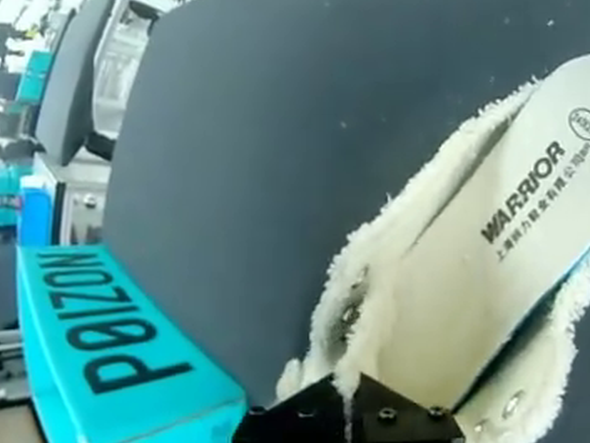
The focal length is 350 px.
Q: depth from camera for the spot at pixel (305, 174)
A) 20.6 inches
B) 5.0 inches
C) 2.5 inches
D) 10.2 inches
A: D
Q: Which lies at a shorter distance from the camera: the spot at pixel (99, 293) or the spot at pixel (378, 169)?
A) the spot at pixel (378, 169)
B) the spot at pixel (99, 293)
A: A
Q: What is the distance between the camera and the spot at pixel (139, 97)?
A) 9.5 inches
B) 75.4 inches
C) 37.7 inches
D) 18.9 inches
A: D
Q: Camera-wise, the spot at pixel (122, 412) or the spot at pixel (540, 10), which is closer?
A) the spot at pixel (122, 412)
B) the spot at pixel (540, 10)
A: B
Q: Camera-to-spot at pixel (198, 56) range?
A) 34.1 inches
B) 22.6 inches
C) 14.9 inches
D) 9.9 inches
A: C
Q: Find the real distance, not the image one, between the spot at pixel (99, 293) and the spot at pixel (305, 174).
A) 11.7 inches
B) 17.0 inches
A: A
